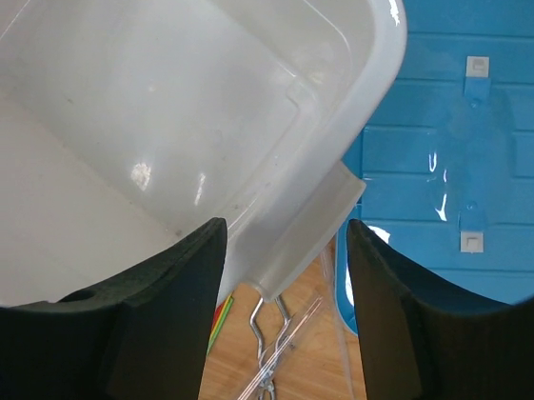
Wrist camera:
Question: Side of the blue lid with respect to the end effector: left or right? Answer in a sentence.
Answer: That's right.

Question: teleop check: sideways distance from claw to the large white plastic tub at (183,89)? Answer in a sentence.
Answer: It's 0.102 meters left.

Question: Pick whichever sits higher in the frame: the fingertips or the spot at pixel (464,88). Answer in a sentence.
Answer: In the frame, the spot at pixel (464,88) appears higher than the fingertips.

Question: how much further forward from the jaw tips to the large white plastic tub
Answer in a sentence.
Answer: I'd say 0.200 meters.

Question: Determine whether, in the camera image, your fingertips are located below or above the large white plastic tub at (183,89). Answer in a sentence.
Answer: In the camera image, the fingertips are below the large white plastic tub at (183,89).

